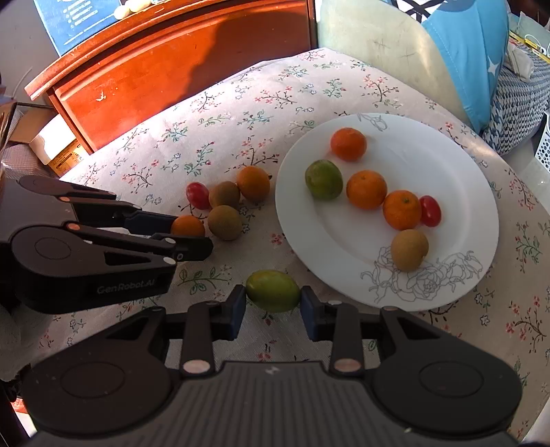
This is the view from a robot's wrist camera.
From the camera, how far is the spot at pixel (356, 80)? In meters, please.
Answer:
Its depth is about 0.299 meters.
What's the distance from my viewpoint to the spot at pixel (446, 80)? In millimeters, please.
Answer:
Maybe 217 millimeters.
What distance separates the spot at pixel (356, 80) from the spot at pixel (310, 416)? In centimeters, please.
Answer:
Best guess: 37.4 centimeters.
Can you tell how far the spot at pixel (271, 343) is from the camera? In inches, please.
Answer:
Approximately 6.3 inches.
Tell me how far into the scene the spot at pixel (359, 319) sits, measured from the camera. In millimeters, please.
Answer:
The depth is 81 millimeters.
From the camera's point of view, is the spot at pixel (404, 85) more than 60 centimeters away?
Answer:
no
